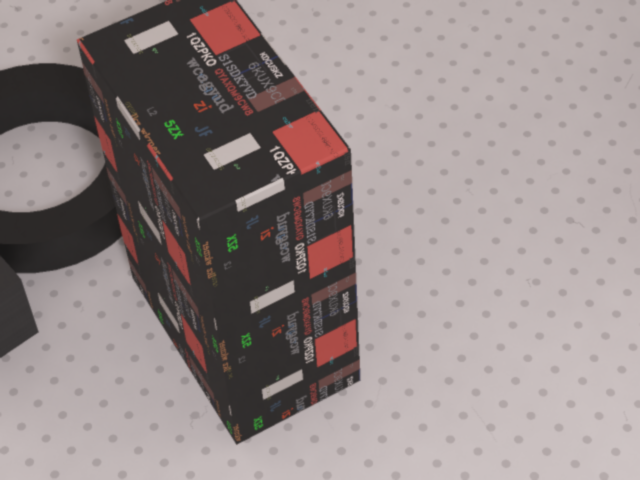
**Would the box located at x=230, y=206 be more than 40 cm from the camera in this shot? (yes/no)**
Yes

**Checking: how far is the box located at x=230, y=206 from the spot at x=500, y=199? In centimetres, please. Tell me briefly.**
Around 23.9 cm, point to point.

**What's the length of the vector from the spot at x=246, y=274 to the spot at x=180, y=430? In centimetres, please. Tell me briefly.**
I get 12.8 cm.

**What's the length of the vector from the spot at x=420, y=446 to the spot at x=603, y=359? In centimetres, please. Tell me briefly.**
Just about 9.5 cm.

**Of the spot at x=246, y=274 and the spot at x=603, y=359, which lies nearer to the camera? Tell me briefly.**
The spot at x=246, y=274 is closer.

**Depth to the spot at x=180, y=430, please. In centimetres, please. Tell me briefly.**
That's 74.0 cm.

